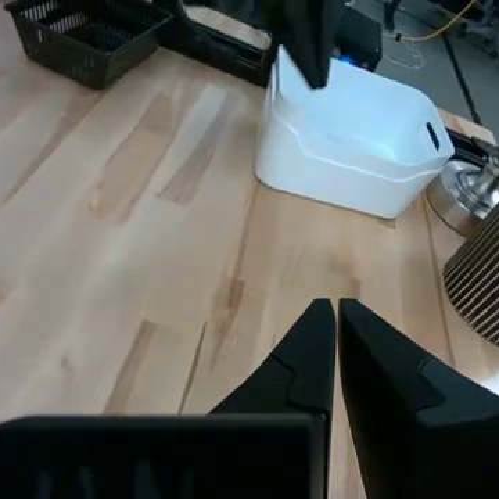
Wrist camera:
The white basket at 365,112 is approximately 18.9 centimeters in width.
Out of the white basket at 365,112 and the black basket at 72,49, closest to the camera is the black basket.
